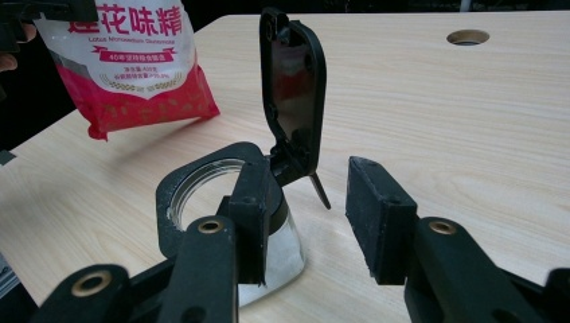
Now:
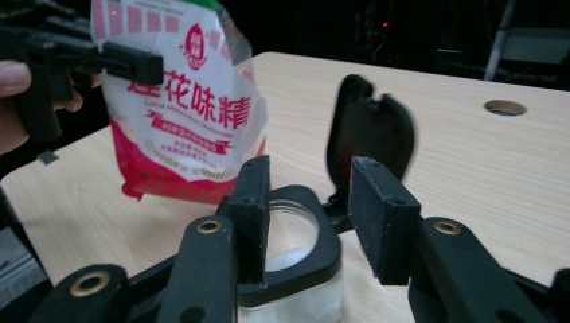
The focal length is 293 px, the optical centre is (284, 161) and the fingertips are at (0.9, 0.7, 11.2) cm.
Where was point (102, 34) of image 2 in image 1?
out of view
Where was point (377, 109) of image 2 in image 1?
[288, 40]
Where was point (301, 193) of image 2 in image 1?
[247, 149]
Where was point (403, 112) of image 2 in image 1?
[313, 37]
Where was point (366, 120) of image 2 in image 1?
[287, 56]
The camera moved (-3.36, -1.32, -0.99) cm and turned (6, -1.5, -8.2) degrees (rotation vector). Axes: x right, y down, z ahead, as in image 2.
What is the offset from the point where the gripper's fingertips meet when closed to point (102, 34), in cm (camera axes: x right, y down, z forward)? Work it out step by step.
Same point in image 1: out of view, so can't triangulate
Depth ~ 20.1 cm
Right of the camera = (x - centre x) * depth / focal length = (102 - 284) * 20.1 / 293 = -12.5 cm
Down from the camera = (y - centre y) * depth / focal length = (34 - 161) * 20.1 / 293 = -8.7 cm
From the fingertips = (right, down, depth) - fingertips = (-12.5, -8.7, 20.1) - (0.9, 0.7, 11.2) = (-13.4, -9.4, 8.9) cm
Between the fingers? no
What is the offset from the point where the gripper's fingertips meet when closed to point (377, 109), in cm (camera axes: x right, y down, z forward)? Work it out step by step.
Same point in image 1: (288, 40)
Lens distortion: small
With the camera's turn undone = (288, 40) rotated by (-6, 1.5, 8.2) degrees = (310, 77)
Disparity in x = 310 - 377 = -67 px
Pixels from centre = 310 - 284 = 26 px
Depth = (focal length * move right - pixels from centre * move ahead) / disparity = (293 * (-3.36) - 26 * (-0.99)) / (-67) = (-984.48 - (-25.74)) / (-67) = -958.74 / (-67) = 14.3 cm
Right of the camera = (x - centre x) * depth / focal length = (377 - 284) * 14.3 / 293 = 4.5 cm
Down from the camera = (y - centre y) * depth / focal length = (109 - 161) * 14.3 / 293 = -2.5 cm
From the fingertips = (right, down, depth) - fingertips = (4.5, -2.5, 14.3) - (0.9, 0.7, 11.2) = (3.6, -3.2, 3.1) cm
Between the fingers? no
